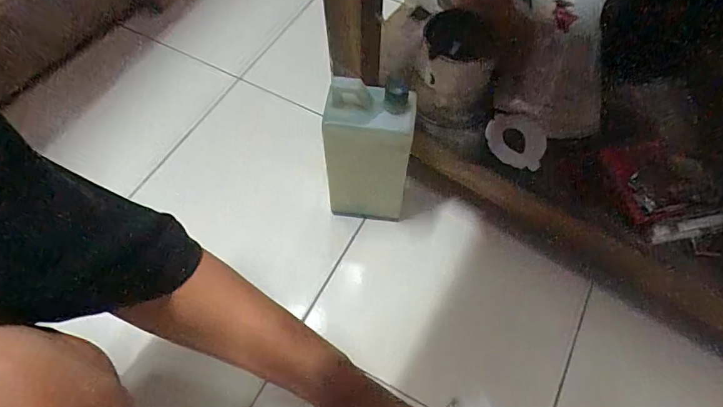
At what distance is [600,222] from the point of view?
1.699 feet

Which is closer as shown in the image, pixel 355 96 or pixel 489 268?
pixel 355 96

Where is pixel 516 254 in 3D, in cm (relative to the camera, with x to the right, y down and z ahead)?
(20.5, 6.8, 59.2)

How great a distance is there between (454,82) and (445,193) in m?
0.160

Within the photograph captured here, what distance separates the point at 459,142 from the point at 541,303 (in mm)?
252

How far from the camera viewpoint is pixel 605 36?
0.460 metres

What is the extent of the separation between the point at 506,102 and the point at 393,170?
14.1cm

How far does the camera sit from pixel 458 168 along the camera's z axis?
555 millimetres

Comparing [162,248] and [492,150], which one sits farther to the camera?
[492,150]

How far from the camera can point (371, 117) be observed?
0.467 meters

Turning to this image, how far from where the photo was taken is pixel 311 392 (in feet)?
1.133

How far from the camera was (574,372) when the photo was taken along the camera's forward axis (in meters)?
0.597

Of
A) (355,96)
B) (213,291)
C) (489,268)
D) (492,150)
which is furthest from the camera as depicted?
(489,268)

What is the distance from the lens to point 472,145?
1.740 ft

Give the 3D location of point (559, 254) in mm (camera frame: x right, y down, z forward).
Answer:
(249, 64, 563)

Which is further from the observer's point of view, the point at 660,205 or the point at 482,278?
the point at 482,278

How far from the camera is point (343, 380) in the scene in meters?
0.341

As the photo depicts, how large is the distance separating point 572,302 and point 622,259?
0.288ft

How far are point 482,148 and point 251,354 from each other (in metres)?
0.338

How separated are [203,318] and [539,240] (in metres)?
0.408

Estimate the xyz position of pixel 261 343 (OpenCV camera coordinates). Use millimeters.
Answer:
(-77, 107, 352)

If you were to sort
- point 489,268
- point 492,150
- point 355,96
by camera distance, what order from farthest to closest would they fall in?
1. point 489,268
2. point 492,150
3. point 355,96

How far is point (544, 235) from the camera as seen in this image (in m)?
0.560
